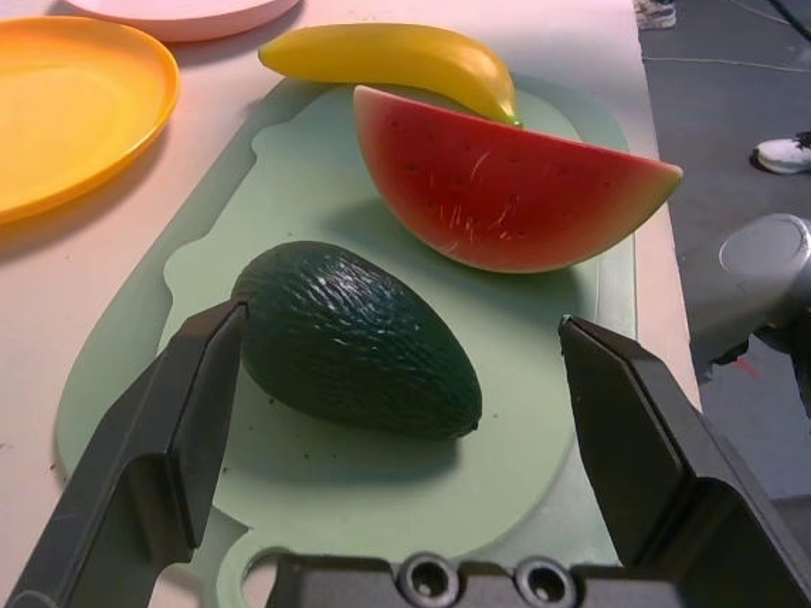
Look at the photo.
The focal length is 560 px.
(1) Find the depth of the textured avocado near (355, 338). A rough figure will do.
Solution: 6 inches.
